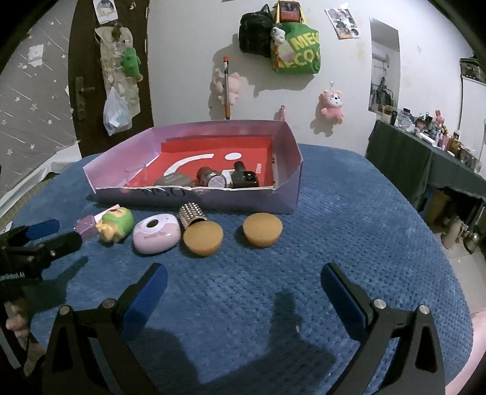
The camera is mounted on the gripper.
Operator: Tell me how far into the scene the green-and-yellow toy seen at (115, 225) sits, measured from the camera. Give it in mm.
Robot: ~165mm
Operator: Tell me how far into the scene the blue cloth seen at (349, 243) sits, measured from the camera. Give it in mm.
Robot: ~171mm
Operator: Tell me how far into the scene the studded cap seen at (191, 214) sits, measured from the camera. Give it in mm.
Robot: ~182mm
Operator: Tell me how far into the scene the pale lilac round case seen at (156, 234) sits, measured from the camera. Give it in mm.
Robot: ~160mm
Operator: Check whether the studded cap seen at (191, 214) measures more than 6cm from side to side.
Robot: no
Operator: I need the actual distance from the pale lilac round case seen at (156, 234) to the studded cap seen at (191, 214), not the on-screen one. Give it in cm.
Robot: ~4.1cm
